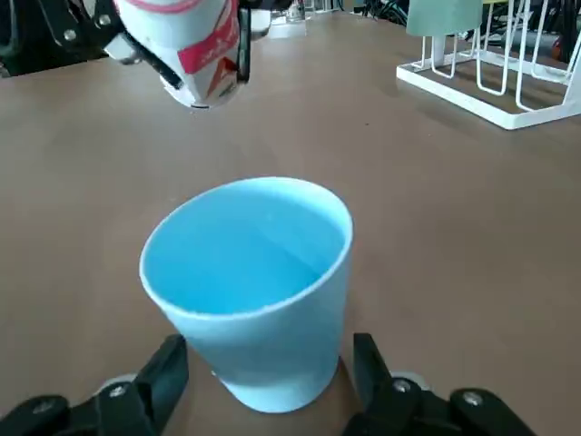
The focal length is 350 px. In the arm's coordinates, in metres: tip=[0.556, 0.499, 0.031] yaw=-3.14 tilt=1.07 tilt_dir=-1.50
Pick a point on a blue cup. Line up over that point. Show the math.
Blue cup: pixel (245, 267)
Where the gripper would land: (281, 374)
Gap right in the picture ≈ -0.011 m
Gap up in the picture ≈ 0.030 m
Picture right, in the arm's axes = (cos(yaw), sin(yaw)) = (cos(-3.14), sin(-3.14)) = (-1.000, -0.002)
Picture up, in the arm's axes = (-sin(yaw), cos(yaw)) = (0.002, -1.000)
Move = gap right * picture right + gap up * picture up = -0.011 * (-1.000, -0.002) + 0.030 * (0.002, -1.000) = (0.011, -0.030) m
Goal = tip + move = (0.556, 0.499) + (0.011, -0.030) = (0.567, 0.469) m
Length of the move = sqrt(0.011^2 + (-0.030)^2) = 0.032 m
Lined up already (within 0.02 m)? 0.032 >= 0.02, so no
